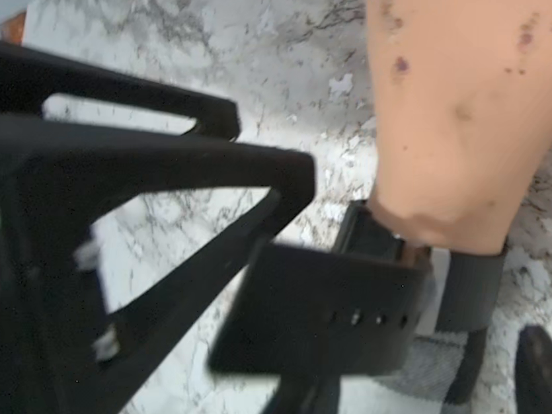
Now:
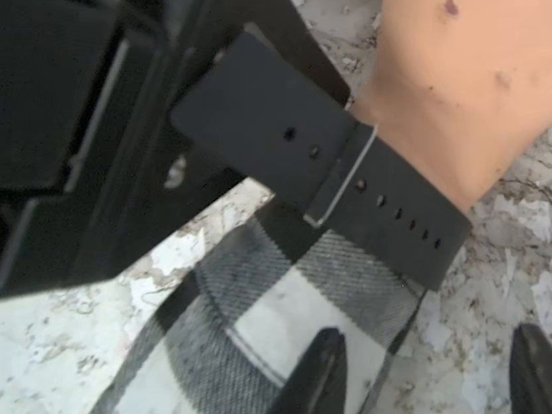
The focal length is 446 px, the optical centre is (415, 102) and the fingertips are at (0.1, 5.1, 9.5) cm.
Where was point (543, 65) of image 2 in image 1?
[502, 76]
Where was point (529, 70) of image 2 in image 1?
[489, 88]
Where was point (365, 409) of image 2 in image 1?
out of view
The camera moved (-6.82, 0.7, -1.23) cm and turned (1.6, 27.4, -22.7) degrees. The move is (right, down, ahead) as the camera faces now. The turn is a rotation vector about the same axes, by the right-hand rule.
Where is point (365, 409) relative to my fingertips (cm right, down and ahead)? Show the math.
Match in image 1: out of view, so can't triangulate
Depth by eye: about 11.0 cm
Right of the camera: about -1.2 cm
Down from the camera: about 7.1 cm
From the fingertips = (right, down, depth) - fingertips = (-1.2, 7.1, 11.0) - (0.1, 5.1, 9.5) = (-1.3, 2.0, 1.5) cm
Between the fingers? no
